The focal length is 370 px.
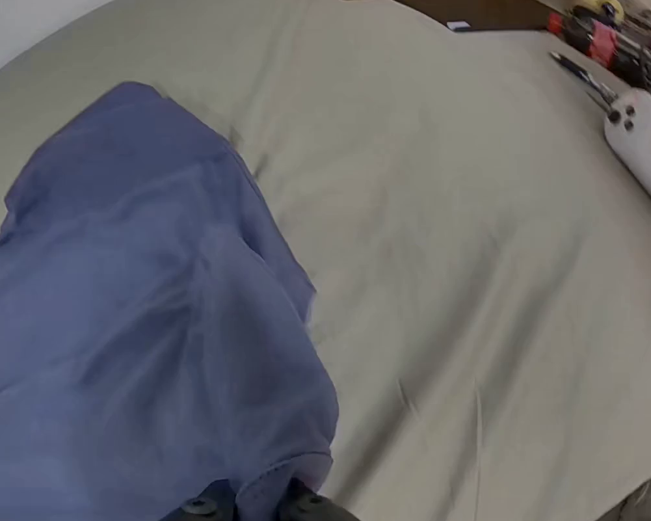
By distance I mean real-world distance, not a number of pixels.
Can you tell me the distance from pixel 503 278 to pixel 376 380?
11.6 cm

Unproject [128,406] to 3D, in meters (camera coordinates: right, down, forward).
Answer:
(-0.119, 0.087, 0.189)

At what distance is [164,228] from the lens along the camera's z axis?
0.823 feet

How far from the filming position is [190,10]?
63.7 centimetres

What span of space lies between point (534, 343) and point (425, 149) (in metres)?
0.187

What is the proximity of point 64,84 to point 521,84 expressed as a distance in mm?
709

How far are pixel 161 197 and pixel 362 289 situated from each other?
166 mm

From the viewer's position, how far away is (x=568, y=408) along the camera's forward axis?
0.597 ft

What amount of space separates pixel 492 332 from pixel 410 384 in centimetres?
6.4

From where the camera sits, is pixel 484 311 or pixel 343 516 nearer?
pixel 343 516

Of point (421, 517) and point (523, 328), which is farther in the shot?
point (523, 328)

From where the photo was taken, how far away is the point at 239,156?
287 millimetres

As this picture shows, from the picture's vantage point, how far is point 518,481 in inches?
6.26

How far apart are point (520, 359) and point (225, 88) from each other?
39.7cm

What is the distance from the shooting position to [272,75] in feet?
1.351

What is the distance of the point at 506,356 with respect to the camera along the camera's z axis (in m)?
0.203

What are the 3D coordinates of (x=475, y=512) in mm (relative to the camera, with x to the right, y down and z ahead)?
(83, 122, 150)

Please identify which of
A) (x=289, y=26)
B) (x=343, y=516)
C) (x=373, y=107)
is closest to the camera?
(x=343, y=516)

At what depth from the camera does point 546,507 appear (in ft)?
0.490

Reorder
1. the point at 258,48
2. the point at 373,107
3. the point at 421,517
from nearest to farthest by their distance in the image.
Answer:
the point at 421,517, the point at 373,107, the point at 258,48

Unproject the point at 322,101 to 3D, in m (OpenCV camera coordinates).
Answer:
(0.002, -0.165, 0.367)

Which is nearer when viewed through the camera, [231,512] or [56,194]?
[231,512]

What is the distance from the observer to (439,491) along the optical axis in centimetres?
15.8
